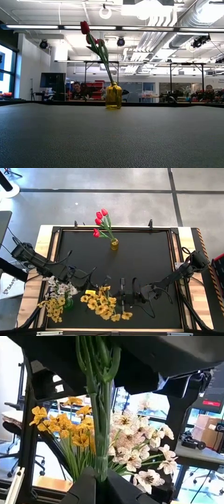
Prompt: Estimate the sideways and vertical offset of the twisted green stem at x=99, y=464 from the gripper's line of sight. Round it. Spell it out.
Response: left zero centimetres / up one centimetre

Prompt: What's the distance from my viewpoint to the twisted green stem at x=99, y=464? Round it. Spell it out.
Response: ten centimetres

